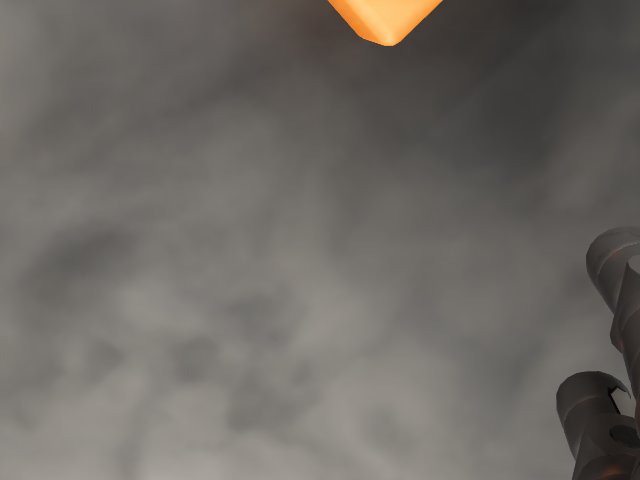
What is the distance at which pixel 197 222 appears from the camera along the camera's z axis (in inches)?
6.29

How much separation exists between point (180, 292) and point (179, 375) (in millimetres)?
27

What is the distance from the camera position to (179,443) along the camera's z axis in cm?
18.5

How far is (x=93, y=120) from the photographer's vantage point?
0.149 metres

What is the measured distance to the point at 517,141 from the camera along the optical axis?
158 millimetres

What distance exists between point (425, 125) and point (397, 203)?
0.072 feet

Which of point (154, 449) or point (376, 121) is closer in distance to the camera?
point (376, 121)

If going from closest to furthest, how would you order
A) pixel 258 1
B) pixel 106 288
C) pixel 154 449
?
1. pixel 258 1
2. pixel 106 288
3. pixel 154 449

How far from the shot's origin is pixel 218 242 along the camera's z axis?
0.162 meters

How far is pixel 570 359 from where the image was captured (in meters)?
0.184

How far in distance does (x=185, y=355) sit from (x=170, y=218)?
0.042 m

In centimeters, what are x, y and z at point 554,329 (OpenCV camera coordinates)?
(7.0, 2.7, 17.9)

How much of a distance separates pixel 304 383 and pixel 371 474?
0.042 metres

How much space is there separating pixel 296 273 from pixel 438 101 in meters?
0.060

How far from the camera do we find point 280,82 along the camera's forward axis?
14.8 cm

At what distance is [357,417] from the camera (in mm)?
186

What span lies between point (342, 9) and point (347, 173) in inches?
1.75

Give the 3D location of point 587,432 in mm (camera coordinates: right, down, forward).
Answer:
(55, 39, 122)

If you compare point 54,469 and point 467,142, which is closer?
point 467,142

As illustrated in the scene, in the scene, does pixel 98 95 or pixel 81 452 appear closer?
pixel 98 95

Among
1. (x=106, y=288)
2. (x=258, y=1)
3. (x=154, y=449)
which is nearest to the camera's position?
(x=258, y=1)

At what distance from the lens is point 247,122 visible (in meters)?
0.151

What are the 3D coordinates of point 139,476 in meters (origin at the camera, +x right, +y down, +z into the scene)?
(-0.057, 0.075, 0.189)
